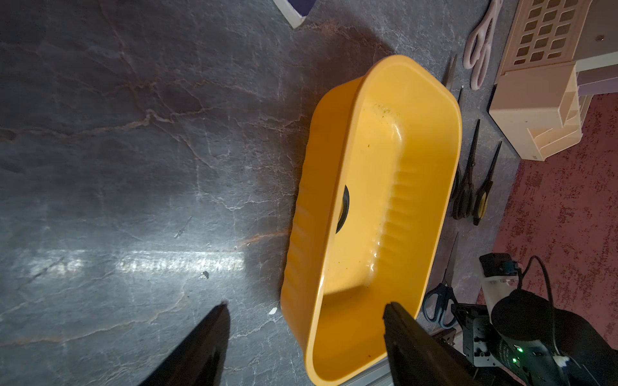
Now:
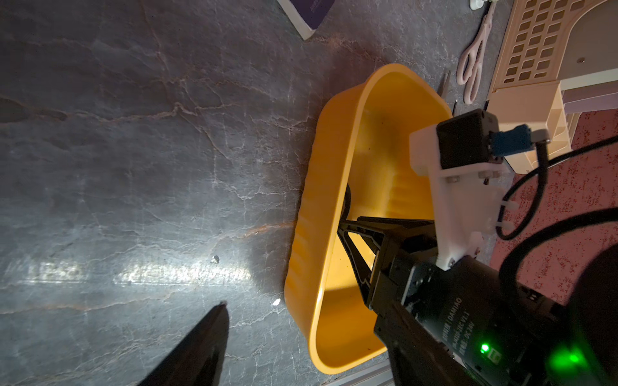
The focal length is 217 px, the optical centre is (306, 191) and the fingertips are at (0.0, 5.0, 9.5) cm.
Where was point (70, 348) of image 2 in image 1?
[51, 380]
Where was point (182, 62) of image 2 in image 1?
[151, 62]
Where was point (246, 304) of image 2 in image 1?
[241, 316]
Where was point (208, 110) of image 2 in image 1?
[186, 116]
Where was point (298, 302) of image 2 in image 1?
[292, 311]
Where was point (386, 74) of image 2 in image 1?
[386, 68]
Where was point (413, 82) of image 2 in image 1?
[417, 74]
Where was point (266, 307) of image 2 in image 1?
[262, 317]
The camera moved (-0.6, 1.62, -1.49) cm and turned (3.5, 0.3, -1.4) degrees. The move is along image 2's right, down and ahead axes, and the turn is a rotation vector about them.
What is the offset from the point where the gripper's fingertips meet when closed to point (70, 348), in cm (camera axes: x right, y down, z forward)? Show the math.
In image 1: (51, 380)
Lens distortion: small
Corrected for the turn = (51, 380) rotated by (-3.5, -0.3, 1.4) degrees = (28, 399)
Parallax in y = 399 - 348 = 51 px
Pixels from centre = 399 - 191 = 208 px
Depth = (focal length * move down - pixels from centre * move ahead) / parallax = (217 * 1.62 - 208 * (-1.49)) / 51 = (351.54 - (-309.92)) / 51 = 661.46 / 51 = 13.0 cm
Right of the camera ≈ -14.2 cm
Down from the camera ≈ 8.9 cm
From the fingertips = (right, down, depth) - fingertips = (-14.2, 8.9, 13.0) - (0.0, 5.0, 9.5) = (-14.2, 3.9, 3.5) cm
If I closed now, would that point be between the fingertips? no
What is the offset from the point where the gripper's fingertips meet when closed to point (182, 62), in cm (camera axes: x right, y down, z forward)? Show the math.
In image 1: (151, 62)
Lens distortion: small
Corrected for the turn = (151, 62) rotated by (-3.5, -0.3, 1.4) degrees = (158, 75)
Parallax in x = 158 - 182 = -24 px
Pixels from centre = 158 - 306 = -148 px
Depth = (focal length * move right - pixels from centre * move ahead) / parallax = (217 * (-0.6) - (-148) * (-1.49)) / (-24) = (-130.2 - 220.52) / (-24) = -350.72 / (-24) = 14.6 cm
Right of the camera ≈ -8.4 cm
Down from the camera ≈ -8.1 cm
From the fingertips = (right, down, depth) - fingertips = (-8.4, -8.1, 14.6) - (0.0, 5.0, 9.5) = (-8.4, -13.1, 5.1) cm
If I closed now, would that point be between the fingertips? no
